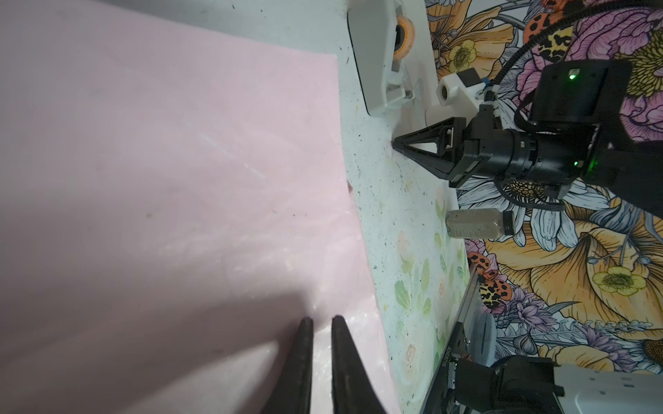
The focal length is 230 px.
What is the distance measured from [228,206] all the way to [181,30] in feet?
0.148

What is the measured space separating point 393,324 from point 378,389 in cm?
19.4

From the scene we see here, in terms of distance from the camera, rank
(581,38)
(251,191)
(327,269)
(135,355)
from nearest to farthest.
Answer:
(135,355)
(251,191)
(327,269)
(581,38)

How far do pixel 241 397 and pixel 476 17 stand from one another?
0.710 meters

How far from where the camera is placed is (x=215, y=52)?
6.6 cm

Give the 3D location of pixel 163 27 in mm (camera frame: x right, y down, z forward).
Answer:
(-40, -40, 58)

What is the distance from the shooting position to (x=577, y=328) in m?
0.529

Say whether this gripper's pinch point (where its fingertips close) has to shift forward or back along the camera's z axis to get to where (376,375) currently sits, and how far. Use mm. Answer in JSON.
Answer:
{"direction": "forward", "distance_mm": 22}

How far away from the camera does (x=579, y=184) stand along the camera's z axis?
0.473 meters

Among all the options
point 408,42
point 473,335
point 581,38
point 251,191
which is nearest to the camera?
point 251,191

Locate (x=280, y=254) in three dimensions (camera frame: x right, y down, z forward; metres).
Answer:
(-0.016, 0.019, 0.086)

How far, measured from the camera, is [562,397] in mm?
296

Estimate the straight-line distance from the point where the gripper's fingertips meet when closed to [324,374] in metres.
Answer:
0.020

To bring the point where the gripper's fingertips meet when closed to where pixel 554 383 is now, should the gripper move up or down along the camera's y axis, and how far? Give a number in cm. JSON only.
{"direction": "down", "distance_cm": 17.4}

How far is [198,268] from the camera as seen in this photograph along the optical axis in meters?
0.065

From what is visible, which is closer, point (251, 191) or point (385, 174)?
point (251, 191)

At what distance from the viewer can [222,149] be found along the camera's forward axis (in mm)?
69

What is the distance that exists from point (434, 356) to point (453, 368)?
47mm

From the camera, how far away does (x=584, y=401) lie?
11.22 inches

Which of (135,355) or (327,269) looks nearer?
(135,355)

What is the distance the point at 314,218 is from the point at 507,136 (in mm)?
293

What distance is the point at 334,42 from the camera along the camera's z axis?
25.2cm

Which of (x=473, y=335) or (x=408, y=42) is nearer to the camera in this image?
(x=408, y=42)

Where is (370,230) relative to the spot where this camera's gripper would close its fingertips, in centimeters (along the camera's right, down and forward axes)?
(5.5, -1.6, 17.7)

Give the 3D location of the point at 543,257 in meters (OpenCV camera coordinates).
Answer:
(0.510, 0.126, 0.538)

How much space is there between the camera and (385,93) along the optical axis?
27.2 cm
